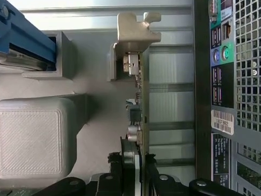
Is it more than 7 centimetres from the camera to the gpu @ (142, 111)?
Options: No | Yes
Yes
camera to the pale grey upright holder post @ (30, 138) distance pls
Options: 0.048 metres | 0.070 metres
0.070 metres
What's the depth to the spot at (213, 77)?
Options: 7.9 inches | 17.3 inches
7.9 inches
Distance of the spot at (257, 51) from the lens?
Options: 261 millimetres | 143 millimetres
143 millimetres
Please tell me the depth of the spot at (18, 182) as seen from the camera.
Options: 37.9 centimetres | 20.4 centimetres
20.4 centimetres
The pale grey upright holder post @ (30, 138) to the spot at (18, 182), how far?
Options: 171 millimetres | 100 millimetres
171 millimetres
